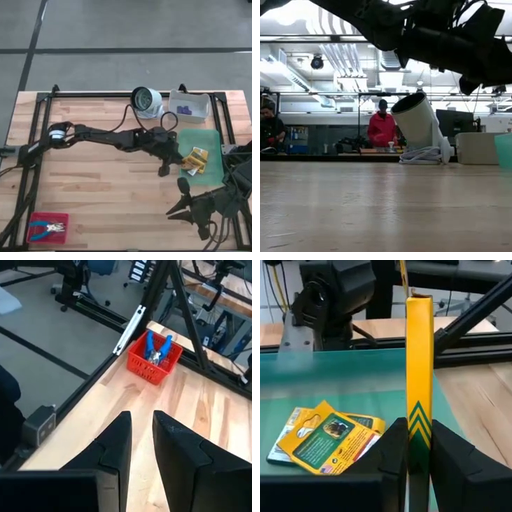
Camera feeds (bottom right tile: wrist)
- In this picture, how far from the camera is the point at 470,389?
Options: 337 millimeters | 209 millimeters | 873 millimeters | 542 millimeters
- 337 millimeters
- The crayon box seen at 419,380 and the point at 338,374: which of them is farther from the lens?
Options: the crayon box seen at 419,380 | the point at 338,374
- the point at 338,374
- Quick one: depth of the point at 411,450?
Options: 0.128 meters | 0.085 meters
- 0.085 meters
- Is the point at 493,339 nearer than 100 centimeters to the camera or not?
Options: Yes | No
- Yes
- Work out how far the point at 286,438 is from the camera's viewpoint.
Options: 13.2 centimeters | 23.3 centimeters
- 23.3 centimeters
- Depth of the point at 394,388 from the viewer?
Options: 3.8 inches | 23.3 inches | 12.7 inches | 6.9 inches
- 12.7 inches
